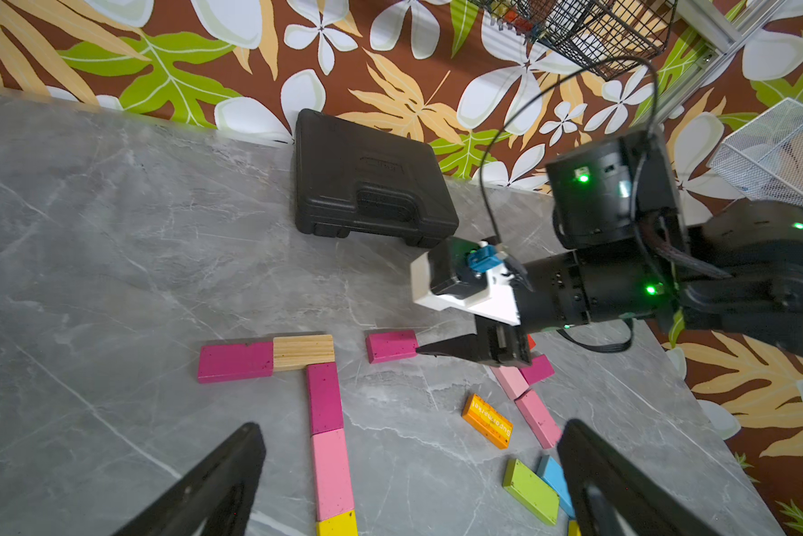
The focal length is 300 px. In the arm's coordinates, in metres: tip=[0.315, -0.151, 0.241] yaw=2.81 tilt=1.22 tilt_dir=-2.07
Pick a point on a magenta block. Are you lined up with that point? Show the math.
Magenta block: pixel (236, 360)
Spot straight below the gripper: (295, 507)
Error right in the picture: about -0.079 m
Error up in the picture: about 0.099 m
Picture right, in the arm's axes = (cos(yaw), sin(yaw)) = (cos(2.81), sin(2.81)) = (-0.946, 0.326)
Picture up, in the arm's axes = (-sin(yaw), cos(yaw)) = (-0.326, -0.946)
Move = error right * picture right + error up * picture up = -0.079 * (-0.946, 0.326) + 0.099 * (-0.326, -0.946) = (0.042, -0.119) m
New position = tip + move = (0.315, -0.151) + (0.042, -0.119) = (0.357, -0.270) m
Distance to move = sqrt(0.042^2 + (-0.119)^2) = 0.126 m
Lined up (within 0.02 m)? 0.126 >= 0.02, so no
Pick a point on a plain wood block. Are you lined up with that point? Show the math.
Plain wood block: pixel (303, 351)
Spot straight below the gripper: (295, 507)
Error right in the picture: about -0.023 m (measured parallel to the ground, though from here the point appears right of the landing spot)
Error up in the picture: about 0.118 m
Picture right, in the arm's axes = (cos(yaw), sin(yaw)) = (cos(2.81), sin(2.81)) = (-0.946, 0.326)
Picture up, in the arm's axes = (-sin(yaw), cos(yaw)) = (-0.326, -0.946)
Move = error right * picture right + error up * picture up = -0.023 * (-0.946, 0.326) + 0.118 * (-0.326, -0.946) = (-0.017, -0.119) m
New position = tip + move = (0.315, -0.151) + (-0.017, -0.119) = (0.298, -0.270) m
Distance to move = sqrt((-0.017)^2 + (-0.119)^2) = 0.120 m
Lined up (within 0.02 m)? 0.120 >= 0.02, so no
